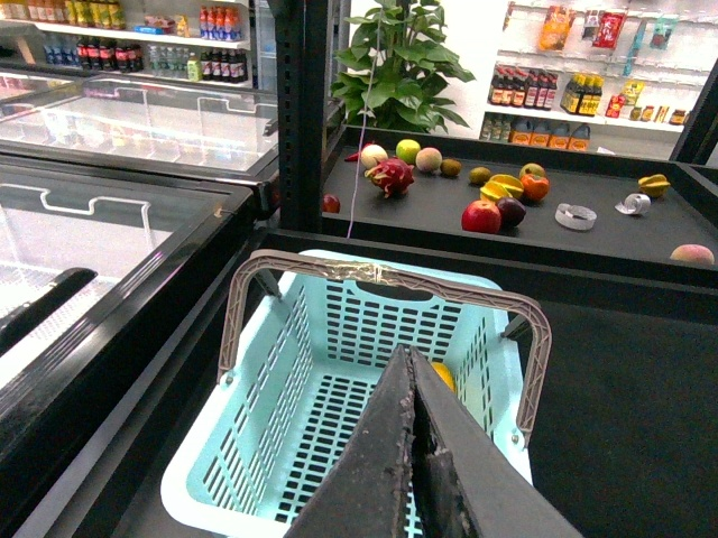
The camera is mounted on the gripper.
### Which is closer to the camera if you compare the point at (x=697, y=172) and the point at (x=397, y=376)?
point at (x=397, y=376)

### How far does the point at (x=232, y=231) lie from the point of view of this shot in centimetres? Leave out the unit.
82.2

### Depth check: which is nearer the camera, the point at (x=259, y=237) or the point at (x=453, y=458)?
point at (x=453, y=458)

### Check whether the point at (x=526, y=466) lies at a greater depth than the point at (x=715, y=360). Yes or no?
No.

